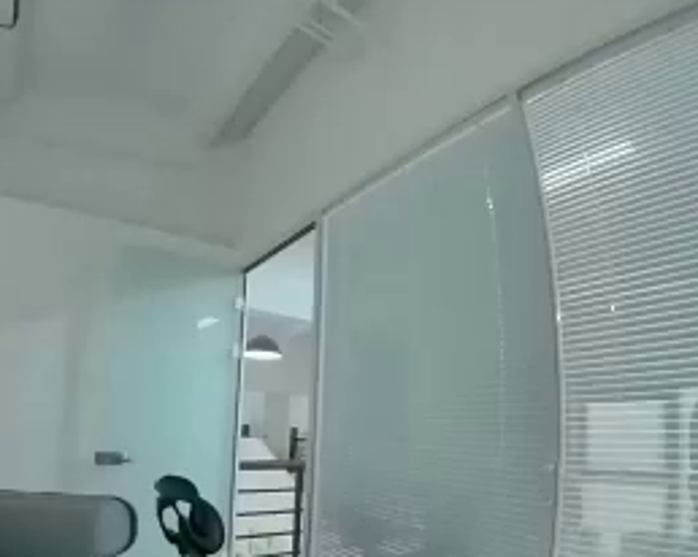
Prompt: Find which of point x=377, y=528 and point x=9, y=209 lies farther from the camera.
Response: point x=9, y=209

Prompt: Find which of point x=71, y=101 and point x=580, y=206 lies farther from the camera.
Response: point x=71, y=101

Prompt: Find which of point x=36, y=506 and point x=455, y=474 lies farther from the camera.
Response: point x=455, y=474

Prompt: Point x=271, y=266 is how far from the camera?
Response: approx. 2.6 m

